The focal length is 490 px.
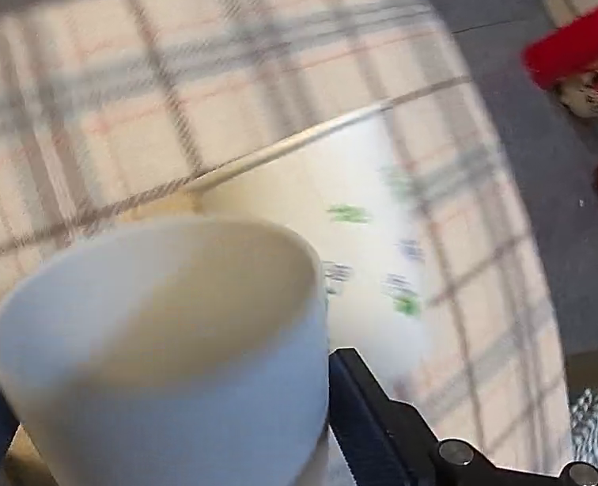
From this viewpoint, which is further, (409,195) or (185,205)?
(409,195)

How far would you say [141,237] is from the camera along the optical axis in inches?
4.43

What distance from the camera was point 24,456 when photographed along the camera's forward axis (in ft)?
0.45

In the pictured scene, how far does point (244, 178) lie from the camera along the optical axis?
0.12 meters

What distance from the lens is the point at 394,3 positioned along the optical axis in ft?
0.80

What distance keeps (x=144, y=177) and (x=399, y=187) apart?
0.09 m

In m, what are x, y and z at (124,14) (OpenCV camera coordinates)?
(-0.067, -0.093, 0.174)

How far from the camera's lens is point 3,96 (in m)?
0.15

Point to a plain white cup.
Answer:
[171,364]

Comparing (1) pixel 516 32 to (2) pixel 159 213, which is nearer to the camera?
(2) pixel 159 213

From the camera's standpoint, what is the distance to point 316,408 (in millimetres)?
92

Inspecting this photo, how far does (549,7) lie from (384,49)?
1.49 m

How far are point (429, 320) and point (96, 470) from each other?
0.569ft

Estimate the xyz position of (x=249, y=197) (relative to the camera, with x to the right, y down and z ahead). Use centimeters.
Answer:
(-1.3, -1.2, 12.6)

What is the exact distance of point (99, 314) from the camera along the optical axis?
11.1 centimetres

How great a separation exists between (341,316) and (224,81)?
0.358 feet

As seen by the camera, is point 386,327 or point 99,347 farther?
point 386,327

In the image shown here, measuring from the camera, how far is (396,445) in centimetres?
8.2
